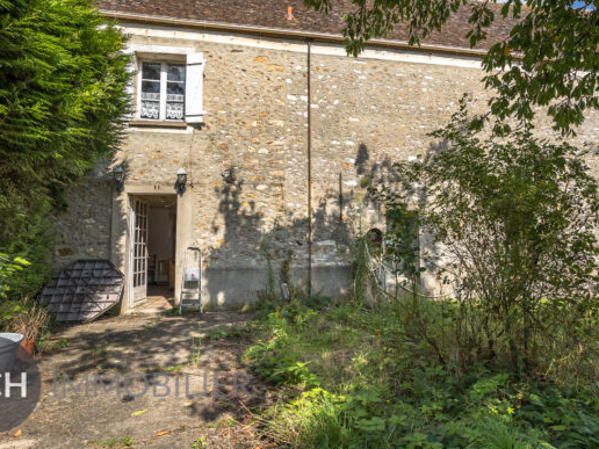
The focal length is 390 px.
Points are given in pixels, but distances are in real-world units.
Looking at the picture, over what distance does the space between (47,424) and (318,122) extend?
626 cm

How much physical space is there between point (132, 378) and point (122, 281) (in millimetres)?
3311

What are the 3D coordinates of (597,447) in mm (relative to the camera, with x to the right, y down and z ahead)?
(1676, 1246, 2164)

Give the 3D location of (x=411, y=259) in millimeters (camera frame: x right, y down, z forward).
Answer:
(1078, 324, 3696)

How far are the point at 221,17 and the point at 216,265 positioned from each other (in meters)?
4.84

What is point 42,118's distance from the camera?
3964mm

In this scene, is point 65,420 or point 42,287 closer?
point 65,420

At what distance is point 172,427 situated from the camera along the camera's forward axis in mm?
3038

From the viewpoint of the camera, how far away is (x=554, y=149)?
320cm

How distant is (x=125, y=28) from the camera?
728 centimetres

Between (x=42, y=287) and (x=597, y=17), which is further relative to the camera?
(x=42, y=287)

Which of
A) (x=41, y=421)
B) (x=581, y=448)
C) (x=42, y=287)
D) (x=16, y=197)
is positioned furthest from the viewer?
(x=42, y=287)

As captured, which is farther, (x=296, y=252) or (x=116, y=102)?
(x=296, y=252)

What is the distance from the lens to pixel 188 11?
302 inches

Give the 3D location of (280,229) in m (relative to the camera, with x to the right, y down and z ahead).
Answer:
(-0.34, 0.07, 7.67)

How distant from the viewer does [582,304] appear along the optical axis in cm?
294

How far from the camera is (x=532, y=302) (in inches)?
120

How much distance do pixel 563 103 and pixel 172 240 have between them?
432 inches

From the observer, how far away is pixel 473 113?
8278 mm

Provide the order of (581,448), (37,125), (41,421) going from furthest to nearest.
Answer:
1. (37,125)
2. (41,421)
3. (581,448)

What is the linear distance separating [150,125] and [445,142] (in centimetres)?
598

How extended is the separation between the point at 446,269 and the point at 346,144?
4727 millimetres

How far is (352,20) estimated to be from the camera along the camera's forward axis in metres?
4.32
